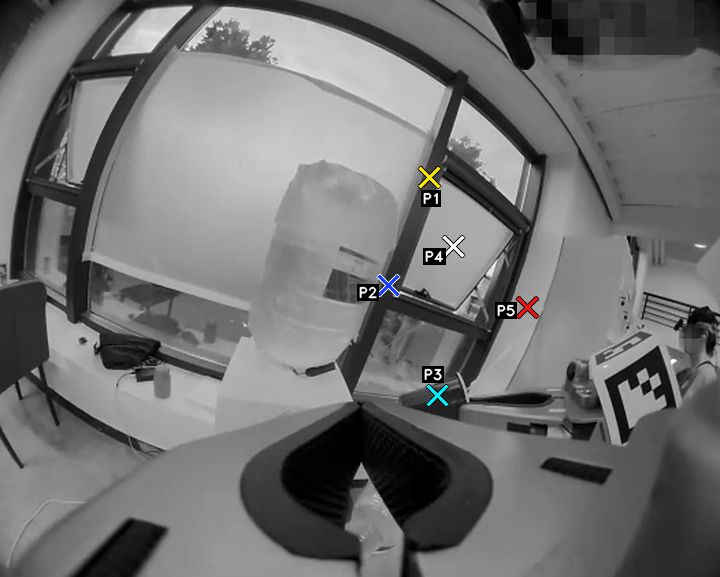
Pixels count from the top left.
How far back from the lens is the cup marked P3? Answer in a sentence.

It's roughly 20.0 centimetres from the lens.

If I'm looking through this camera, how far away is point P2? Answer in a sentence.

The camera is 100.5 centimetres from point P2.

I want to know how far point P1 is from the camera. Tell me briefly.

Approximately 97.1 centimetres.

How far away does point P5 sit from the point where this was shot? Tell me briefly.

115.1 centimetres, roughly.

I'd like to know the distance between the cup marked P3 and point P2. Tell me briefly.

Just about 81.7 centimetres.

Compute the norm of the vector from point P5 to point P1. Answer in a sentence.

The distance is about 105.3 centimetres.

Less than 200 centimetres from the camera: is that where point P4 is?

yes

